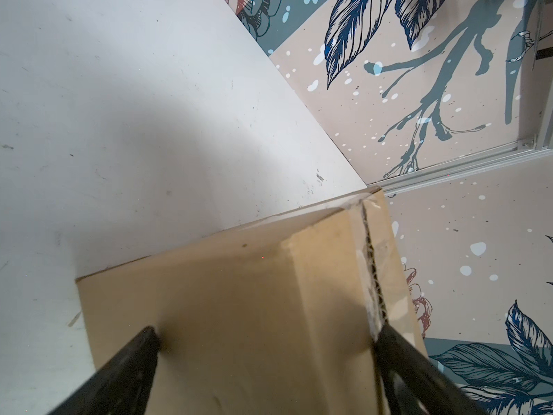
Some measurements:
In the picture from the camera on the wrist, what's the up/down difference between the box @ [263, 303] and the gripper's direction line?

Up: 35 millimeters

